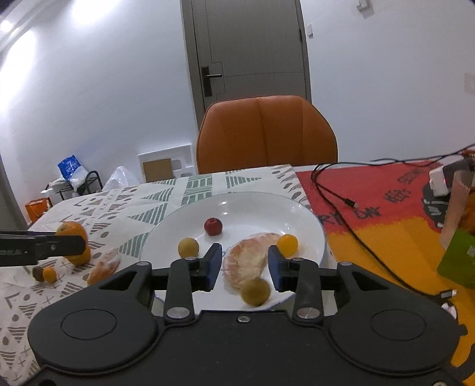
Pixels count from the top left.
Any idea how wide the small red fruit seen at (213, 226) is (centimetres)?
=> 2.5
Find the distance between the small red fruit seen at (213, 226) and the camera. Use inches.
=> 11.3
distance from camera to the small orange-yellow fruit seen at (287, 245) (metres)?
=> 0.234
